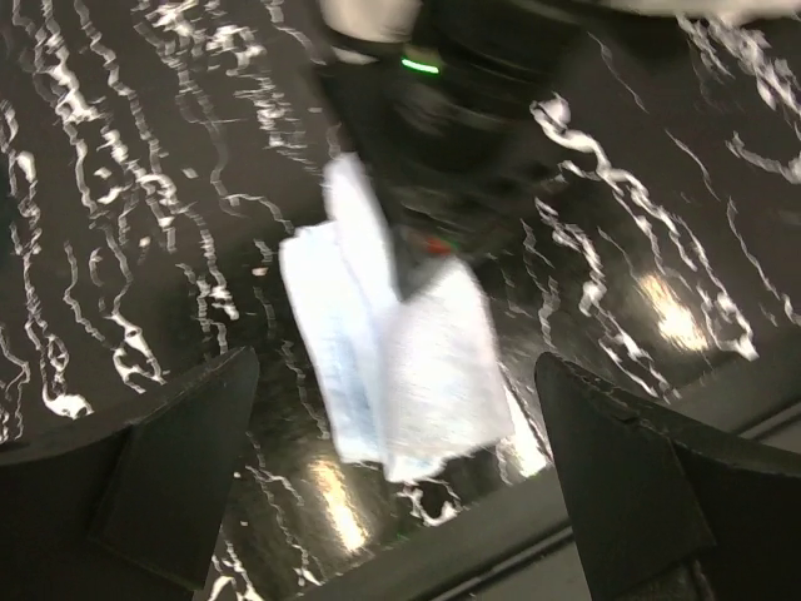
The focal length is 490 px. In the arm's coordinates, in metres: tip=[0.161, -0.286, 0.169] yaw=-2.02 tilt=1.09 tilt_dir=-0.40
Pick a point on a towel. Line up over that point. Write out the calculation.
Towel: at (407, 369)
Going straight down, the gripper lands at: (418, 391)
Gap right in the image: about -0.006 m
Gap up in the image: about 0.012 m
Image right, in the arm's axes = (cos(yaw), sin(yaw)) = (cos(-2.02), sin(-2.02)) = (-0.434, -0.901)
Image up, in the arm's axes = (-sin(yaw), cos(yaw)) = (0.901, -0.434)
Move = gap right * image right + gap up * image up = -0.006 * (-0.434, -0.901) + 0.012 * (0.901, -0.434) = (0.013, 0.000) m
Target = tip + move = (0.161, -0.286) + (0.013, 0.000) = (0.174, -0.286) m
Distance to move = sqrt(0.013^2 + 0.000^2) = 0.013 m
Lined up before the move (within 0.02 m)? 0.013 < 0.02, so yes
